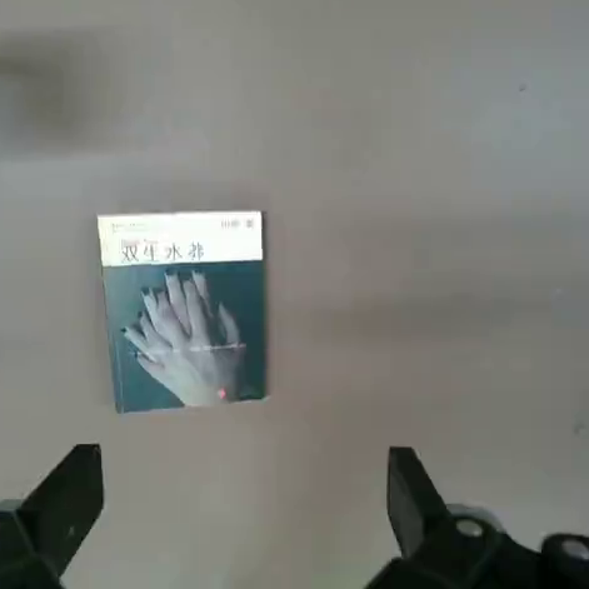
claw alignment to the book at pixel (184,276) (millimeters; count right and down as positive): (-91, -26)
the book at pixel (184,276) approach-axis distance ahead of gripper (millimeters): 354
